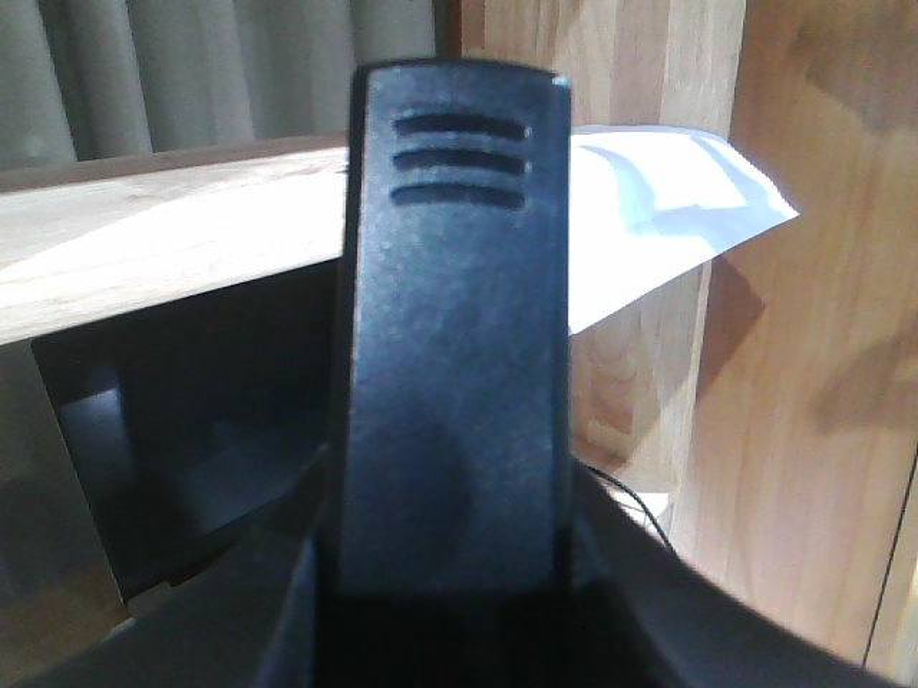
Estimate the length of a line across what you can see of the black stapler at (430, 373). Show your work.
Physical size: about 2.9 cm
Edges: (339, 373), (567, 373)
Apparent size = 567 - 339 = 228 px
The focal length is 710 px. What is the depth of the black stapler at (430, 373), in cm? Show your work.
Distance = focal length * physical size / apparent size = 710 * 2.9 / 228 = 9.0 cm
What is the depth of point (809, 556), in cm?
70.6
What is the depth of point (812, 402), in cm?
69.1
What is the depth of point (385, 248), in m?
0.09
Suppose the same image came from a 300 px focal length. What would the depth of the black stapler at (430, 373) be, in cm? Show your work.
Distance = focal length * physical size / apparent size = 300 * 2.9 / 228 = 3.8 cm
